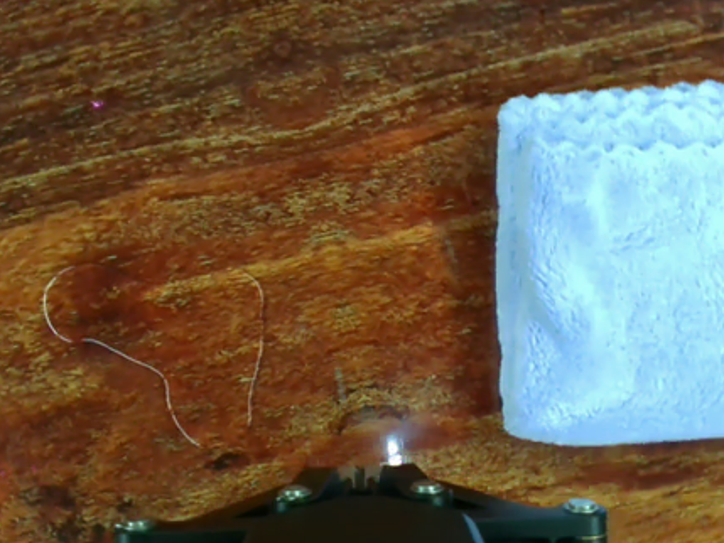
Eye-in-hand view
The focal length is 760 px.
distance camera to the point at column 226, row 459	15 in
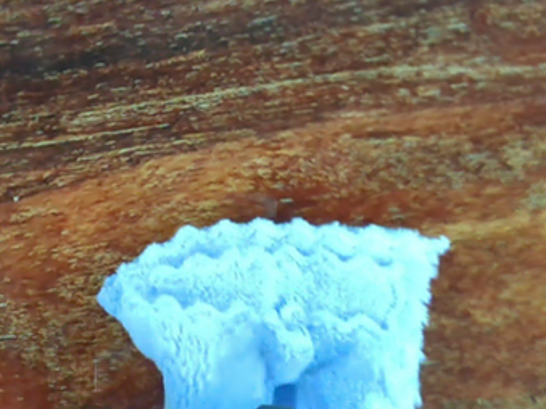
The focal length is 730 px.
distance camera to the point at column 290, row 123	12 in
